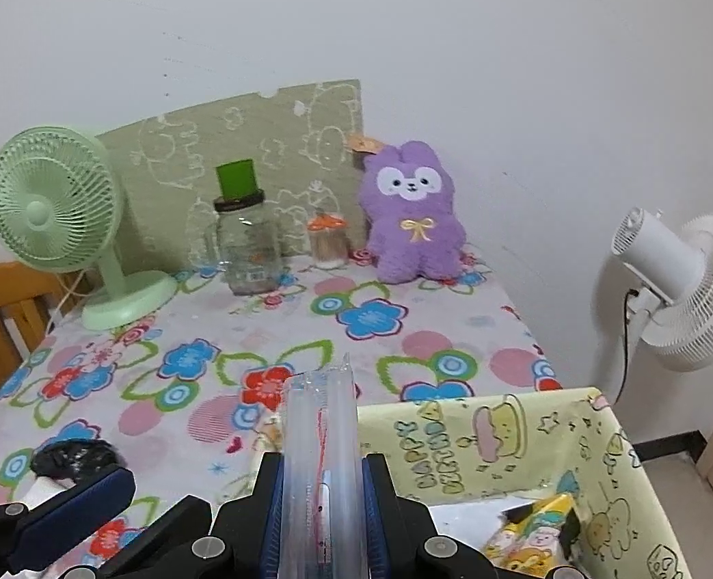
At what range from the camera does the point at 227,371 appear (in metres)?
0.42

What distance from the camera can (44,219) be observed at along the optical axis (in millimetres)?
424

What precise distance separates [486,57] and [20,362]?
1155 millimetres

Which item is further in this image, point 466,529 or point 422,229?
point 422,229

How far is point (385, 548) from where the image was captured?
0.07 meters

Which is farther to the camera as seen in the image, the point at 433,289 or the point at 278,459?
the point at 433,289

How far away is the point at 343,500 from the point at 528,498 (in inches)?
8.10

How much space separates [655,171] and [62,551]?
3.029 feet

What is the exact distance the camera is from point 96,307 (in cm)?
57.3

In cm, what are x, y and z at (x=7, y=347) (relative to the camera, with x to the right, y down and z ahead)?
(-81.7, 9.8, 73.4)

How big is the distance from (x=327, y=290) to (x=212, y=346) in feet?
0.57

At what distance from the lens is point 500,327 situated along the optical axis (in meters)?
0.45

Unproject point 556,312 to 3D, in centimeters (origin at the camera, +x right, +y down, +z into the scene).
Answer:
(39.6, 3.2, 77.1)

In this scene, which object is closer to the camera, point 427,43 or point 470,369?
point 470,369

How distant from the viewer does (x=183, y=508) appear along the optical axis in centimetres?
10.7

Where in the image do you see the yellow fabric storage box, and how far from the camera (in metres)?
(620,495), 0.161 metres

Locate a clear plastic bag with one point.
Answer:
(321, 549)

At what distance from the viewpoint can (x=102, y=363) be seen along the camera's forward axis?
0.46 m

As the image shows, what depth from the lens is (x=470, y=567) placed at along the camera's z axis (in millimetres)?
65
